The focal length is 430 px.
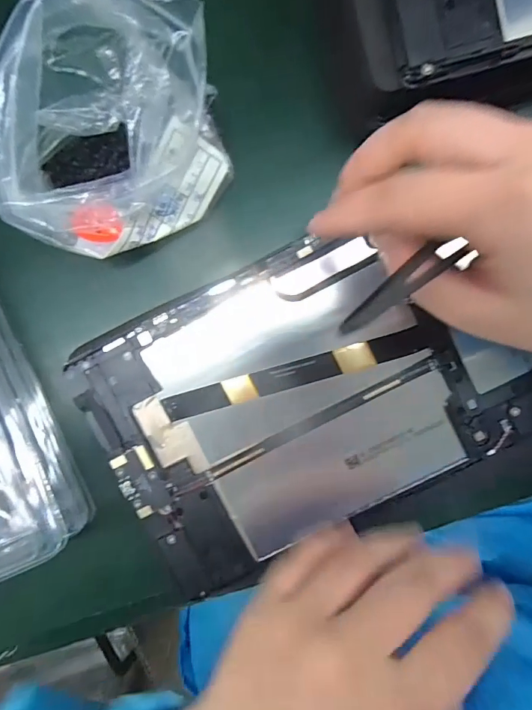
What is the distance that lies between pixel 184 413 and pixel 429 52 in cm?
20.1

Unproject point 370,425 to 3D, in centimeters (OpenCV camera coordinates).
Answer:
(8.7, 6.0, 36.3)

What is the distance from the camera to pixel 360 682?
13.7cm

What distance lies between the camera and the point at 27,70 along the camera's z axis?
0.630ft

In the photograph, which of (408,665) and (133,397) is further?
(133,397)

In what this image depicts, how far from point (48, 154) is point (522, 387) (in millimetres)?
289

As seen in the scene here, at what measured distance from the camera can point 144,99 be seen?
8.45 inches

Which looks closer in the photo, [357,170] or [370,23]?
[357,170]

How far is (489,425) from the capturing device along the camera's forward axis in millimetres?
236

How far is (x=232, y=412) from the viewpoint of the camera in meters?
0.235

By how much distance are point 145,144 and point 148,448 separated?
15.7cm

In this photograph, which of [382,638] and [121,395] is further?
[121,395]

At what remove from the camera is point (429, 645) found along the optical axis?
5.77 inches

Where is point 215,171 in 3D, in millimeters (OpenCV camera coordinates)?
(-28, -98, 237)

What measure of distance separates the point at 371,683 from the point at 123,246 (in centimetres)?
21.3

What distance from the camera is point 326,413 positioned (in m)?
0.235

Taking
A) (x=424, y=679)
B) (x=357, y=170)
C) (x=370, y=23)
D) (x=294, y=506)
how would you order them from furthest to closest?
(x=294, y=506)
(x=370, y=23)
(x=357, y=170)
(x=424, y=679)

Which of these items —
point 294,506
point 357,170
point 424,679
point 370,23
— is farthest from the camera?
point 294,506

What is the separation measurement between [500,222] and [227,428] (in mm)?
157

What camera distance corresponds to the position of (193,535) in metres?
0.234

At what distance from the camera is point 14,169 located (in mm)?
203

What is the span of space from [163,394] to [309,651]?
0.137 meters

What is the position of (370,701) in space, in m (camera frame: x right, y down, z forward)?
(0.033, 0.111, 0.134)
